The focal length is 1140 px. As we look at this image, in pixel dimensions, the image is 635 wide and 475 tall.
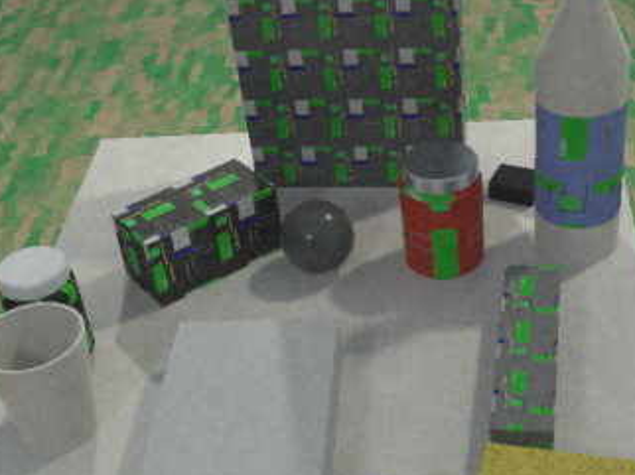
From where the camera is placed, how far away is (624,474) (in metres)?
0.759

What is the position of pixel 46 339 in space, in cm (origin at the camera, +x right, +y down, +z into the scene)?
(-20.9, 8.0, 89.6)

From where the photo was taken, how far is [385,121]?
109.2cm

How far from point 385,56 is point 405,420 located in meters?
0.357

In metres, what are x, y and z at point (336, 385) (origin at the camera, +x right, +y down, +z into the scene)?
(0.014, 0.115, 0.881)

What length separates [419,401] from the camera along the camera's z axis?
2.903 feet

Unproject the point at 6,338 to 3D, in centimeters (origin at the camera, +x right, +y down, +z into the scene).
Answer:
(-23.5, 7.7, 88.1)

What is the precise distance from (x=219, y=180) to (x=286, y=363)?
0.777 feet

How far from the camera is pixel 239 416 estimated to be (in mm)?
833

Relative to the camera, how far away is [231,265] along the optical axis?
104.2 cm

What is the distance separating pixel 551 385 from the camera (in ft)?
2.728

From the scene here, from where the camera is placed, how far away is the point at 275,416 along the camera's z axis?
0.829 metres

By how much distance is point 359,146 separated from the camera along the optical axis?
1.113 meters

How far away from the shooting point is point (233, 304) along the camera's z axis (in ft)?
3.316
